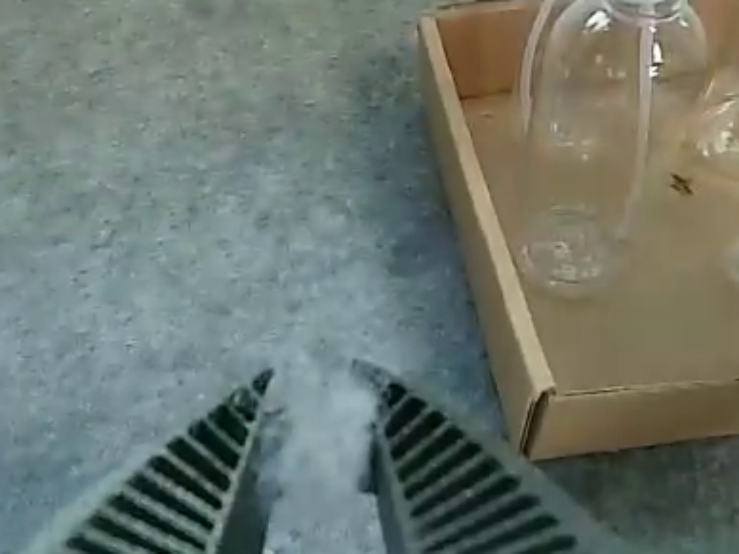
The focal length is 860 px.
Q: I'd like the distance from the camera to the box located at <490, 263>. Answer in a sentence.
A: The camera is separated from the box located at <490, 263> by 24.3 centimeters.
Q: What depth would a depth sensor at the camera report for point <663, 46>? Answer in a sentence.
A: The camera's distance to point <663, 46> comes out to 21.2 centimeters.
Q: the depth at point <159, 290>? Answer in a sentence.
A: By my estimate, point <159, 290> is 28.2 centimeters from the camera.
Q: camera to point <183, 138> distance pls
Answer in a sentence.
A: Looking through the camera, point <183, 138> is about 32.2 centimeters away.
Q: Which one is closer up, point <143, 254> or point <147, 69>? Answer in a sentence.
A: Comparing point <143, 254> and point <147, 69>, the smaller distance from the camera belongs to point <143, 254>.
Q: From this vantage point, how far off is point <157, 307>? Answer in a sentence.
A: Point <157, 307> appears at a camera distance of 27.8 centimeters.
